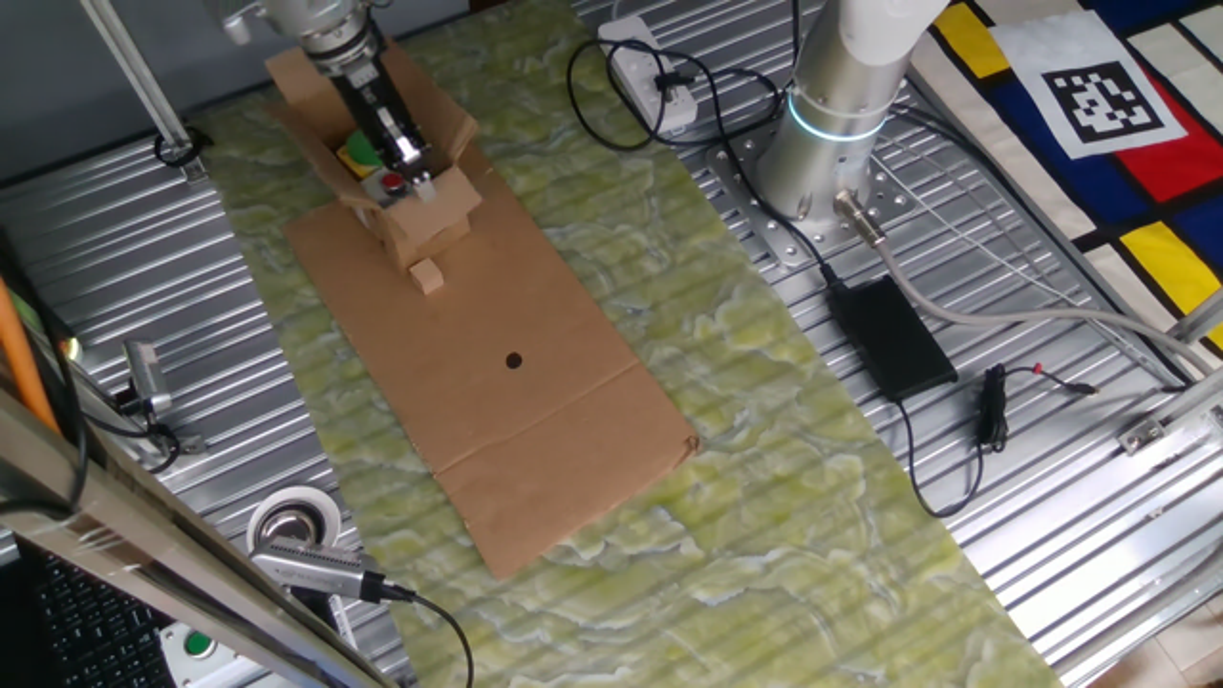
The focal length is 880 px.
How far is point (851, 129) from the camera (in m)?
1.06
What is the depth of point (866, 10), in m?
0.90
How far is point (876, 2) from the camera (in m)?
0.89
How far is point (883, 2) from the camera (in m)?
0.89
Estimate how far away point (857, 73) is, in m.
0.98
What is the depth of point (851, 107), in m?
1.03
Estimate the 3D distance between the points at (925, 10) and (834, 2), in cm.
9.4
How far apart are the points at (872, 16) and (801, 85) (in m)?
0.16
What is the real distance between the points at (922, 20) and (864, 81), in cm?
9.4
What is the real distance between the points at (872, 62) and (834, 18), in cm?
6.5
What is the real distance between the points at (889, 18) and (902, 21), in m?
0.02
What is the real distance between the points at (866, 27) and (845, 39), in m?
0.03
